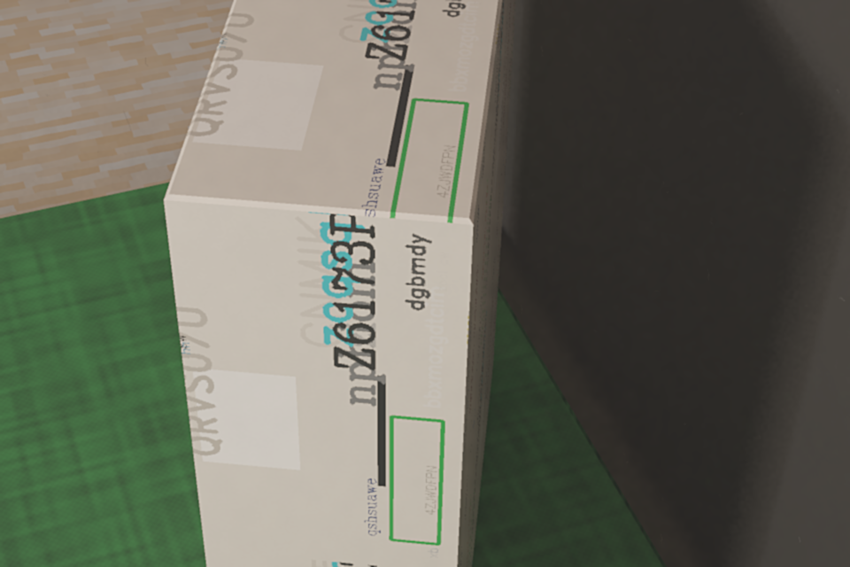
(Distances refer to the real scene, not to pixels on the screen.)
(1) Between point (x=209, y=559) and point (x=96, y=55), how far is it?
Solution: Roughly 1657 mm
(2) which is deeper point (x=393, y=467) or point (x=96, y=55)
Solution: Point (x=96, y=55)
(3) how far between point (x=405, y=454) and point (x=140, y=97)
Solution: Roughly 1608 mm
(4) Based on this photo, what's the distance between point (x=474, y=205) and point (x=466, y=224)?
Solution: Roughly 5 mm
